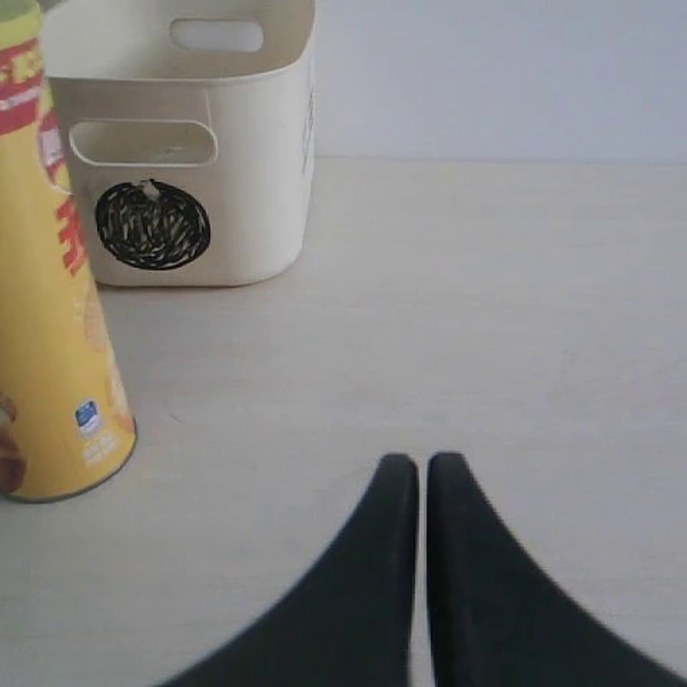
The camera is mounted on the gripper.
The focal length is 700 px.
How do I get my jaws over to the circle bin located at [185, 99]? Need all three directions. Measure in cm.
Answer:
Left 13.2 centimeters, up 4.6 centimeters, forward 30.6 centimeters
